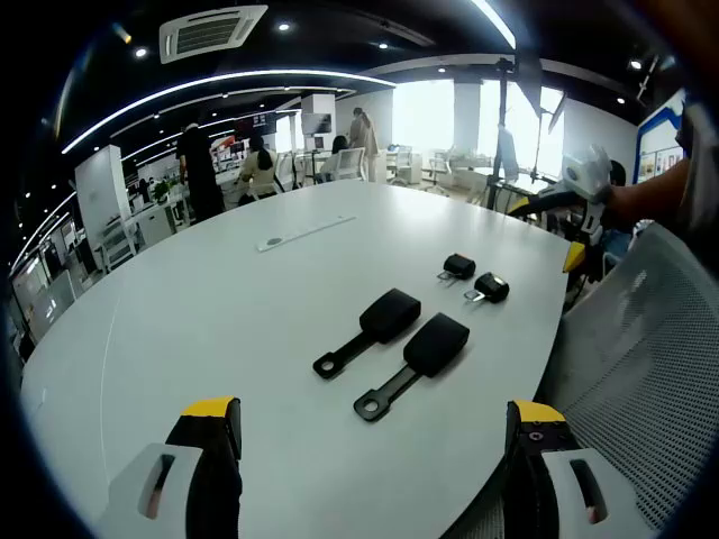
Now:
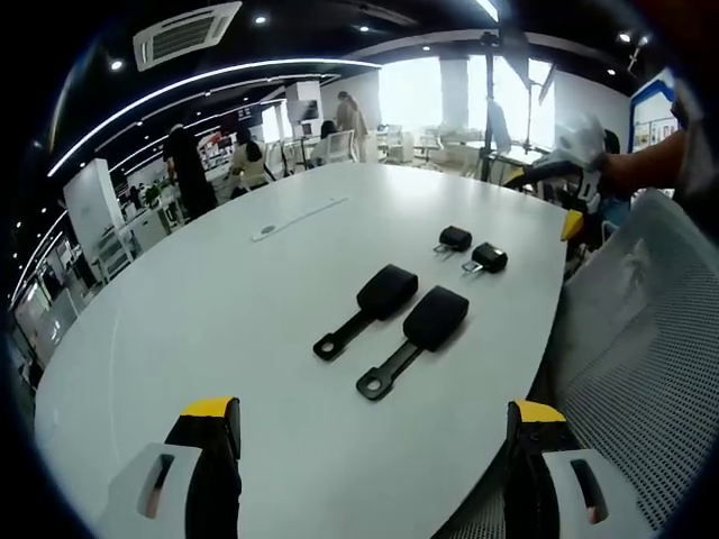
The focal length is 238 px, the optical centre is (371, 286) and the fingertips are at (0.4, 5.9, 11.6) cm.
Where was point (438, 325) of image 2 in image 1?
[437, 351]
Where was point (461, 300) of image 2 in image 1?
[461, 328]
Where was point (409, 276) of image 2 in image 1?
[412, 302]
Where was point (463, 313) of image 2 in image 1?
[463, 342]
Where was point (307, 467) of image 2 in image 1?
[300, 480]
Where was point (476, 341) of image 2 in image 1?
[475, 369]
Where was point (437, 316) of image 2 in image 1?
[437, 343]
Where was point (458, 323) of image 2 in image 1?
[458, 351]
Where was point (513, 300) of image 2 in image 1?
[513, 330]
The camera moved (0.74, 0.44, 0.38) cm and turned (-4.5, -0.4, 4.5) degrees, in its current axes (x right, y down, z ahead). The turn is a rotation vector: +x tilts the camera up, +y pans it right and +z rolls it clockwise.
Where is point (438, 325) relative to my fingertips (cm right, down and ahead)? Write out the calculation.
In image 1: (437, 351)
Lens distortion: small
Without the rotation = (437, 351) rotated by (4.5, 0.4, -4.5) degrees = (442, 326)
Parallax in x = 442 - 438 = 4 px, too small to triangulate
Depth ≈ 23.5 cm
Right of the camera ≈ 6.8 cm
Down from the camera ≈ 3.9 cm
From the fingertips = (right, down, depth) - fingertips = (6.8, 3.9, 23.5) - (0.4, 5.9, 11.6) = (6.4, -2.0, 11.9) cm
If I closed now, would that point be between the fingertips? no
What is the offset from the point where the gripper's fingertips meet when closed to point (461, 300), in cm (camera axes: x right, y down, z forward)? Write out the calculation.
In image 1: (461, 328)
Lens distortion: small
Without the rotation = (461, 328) rotated by (4.5, 0.4, -4.5) degrees = (464, 302)
Parallax in x = 464 - 461 = 3 px, too small to triangulate
Depth ≈ 25.2 cm
Right of the camera ≈ 9.9 cm
Down from the camera ≈ 1.5 cm
From the fingertips = (right, down, depth) - fingertips = (9.9, 1.5, 25.2) - (0.4, 5.9, 11.6) = (9.5, -4.4, 13.6) cm
If I closed now, would that point be between the fingertips? no
